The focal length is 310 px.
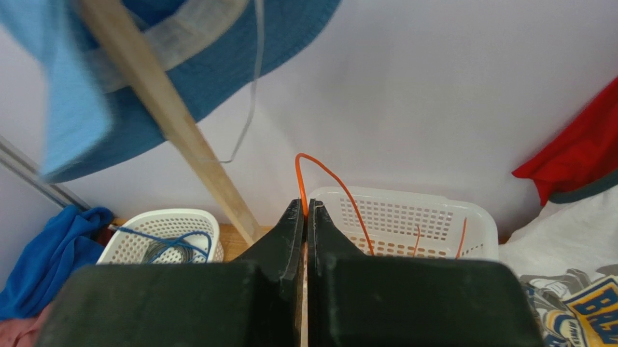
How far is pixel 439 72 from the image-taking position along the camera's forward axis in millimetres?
338

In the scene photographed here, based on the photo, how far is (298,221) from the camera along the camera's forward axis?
0.366 feet

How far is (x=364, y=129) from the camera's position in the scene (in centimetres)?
42.0

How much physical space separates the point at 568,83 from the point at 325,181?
32.8cm

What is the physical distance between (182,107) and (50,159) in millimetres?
108

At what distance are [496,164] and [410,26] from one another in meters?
0.235

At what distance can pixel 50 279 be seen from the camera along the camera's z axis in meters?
0.599

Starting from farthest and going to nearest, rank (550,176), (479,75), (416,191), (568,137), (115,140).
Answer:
(416,191) > (550,176) > (568,137) > (479,75) > (115,140)

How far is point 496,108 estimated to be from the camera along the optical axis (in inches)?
14.11

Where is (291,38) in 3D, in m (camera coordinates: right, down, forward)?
(-0.009, -0.090, 0.207)

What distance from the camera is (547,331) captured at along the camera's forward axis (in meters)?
0.346

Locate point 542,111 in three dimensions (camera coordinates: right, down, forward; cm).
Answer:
(27.0, -7.0, 34.9)

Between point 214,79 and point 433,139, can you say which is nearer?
point 214,79

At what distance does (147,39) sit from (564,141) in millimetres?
442

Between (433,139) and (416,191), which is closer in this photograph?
(433,139)

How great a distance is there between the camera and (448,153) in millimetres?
424

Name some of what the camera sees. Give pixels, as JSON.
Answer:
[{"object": "thin orange wire", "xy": [349, 195]}]

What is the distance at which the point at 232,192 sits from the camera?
33.3cm
